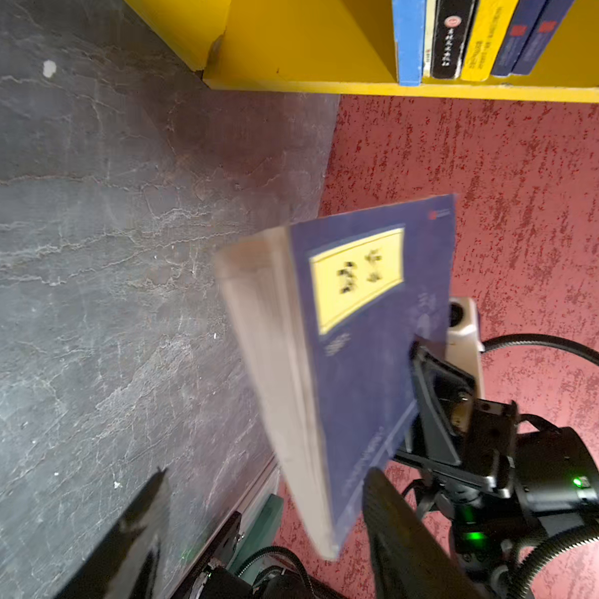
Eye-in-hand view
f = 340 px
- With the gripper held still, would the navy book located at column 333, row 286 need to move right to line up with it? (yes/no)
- no
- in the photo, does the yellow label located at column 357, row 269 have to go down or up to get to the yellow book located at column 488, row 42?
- up
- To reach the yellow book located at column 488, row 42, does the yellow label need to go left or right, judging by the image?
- right
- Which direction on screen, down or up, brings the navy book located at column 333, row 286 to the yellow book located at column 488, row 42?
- up
